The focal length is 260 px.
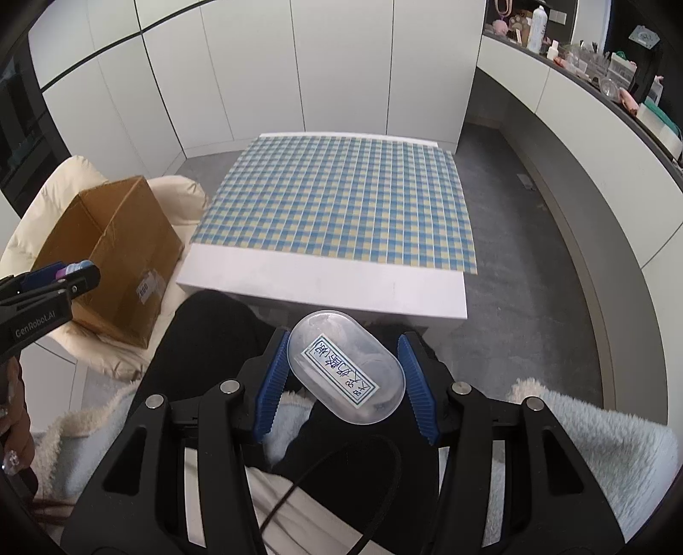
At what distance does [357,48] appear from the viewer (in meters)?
0.928

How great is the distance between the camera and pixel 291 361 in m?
0.110

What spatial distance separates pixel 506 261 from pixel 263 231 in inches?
41.03

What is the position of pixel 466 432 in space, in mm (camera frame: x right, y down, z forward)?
(33, 41, 56)

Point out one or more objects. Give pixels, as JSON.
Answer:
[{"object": "curved counter", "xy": [576, 106]}, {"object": "clear oval plastic case", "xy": [345, 371]}]

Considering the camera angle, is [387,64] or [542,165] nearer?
[387,64]

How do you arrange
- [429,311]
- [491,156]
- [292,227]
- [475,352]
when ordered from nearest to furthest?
1. [429,311]
2. [292,227]
3. [475,352]
4. [491,156]

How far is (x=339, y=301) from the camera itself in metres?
0.443

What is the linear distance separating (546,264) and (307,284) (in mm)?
1211

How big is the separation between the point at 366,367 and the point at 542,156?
1.903 metres

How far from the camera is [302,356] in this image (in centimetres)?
11.0

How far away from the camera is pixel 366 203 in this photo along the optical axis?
1.824 ft

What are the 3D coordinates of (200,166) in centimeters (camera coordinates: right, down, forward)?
(-93.6, -71.5, 144.3)

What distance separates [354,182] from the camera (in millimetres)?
592

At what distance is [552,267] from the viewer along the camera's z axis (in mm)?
1027

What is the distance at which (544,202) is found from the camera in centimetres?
126.4

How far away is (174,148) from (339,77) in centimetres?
115.1

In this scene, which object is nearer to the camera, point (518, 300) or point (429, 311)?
point (429, 311)
